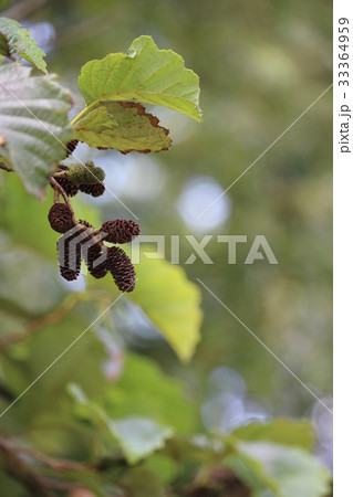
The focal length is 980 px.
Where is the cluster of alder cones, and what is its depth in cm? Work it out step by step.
Pixel: (85, 233)
Opposite edges: (68, 145), (121, 291)
Apparent span = √((121 − 68)² + (291 − 145)²) = 155 px
True span ≈ 5.2 cm
Distance from the camera = focal length × true span / apparent span = 980 × 5.2 / 155 = 32.9 cm
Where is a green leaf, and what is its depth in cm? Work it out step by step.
Pixel: (142, 78)
Opposite edges: (81, 72), (198, 85)
Apparent span = √((198 − 81)² + (85 − 72)²) = 118 px
True span ≈ 4.2 cm
Distance from the camera = focal length × true span / apparent span = 980 × 4.2 / 118 = 34.9 cm
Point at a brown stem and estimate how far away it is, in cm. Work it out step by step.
Pixel: (63, 196)
Opposite edges: (50, 176), (76, 223)
Apparent span = √((76 − 50)² + (223 − 176)²) = 54 px
True span ≈ 1.8 cm
Distance from the camera = focal length × true span / apparent span = 980 × 1.8 / 54 = 32.7 cm
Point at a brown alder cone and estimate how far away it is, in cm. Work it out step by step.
Pixel: (121, 268)
Opposite edges: (112, 246), (130, 291)
Apparent span = √((130 − 112)² + (291 − 246)²) = 48 px
True span ≈ 1.6 cm
Distance from the camera = focal length × true span / apparent span = 980 × 1.6 / 48 = 32.7 cm
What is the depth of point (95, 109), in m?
0.344
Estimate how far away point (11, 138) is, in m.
0.294
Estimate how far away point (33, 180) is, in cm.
28.6
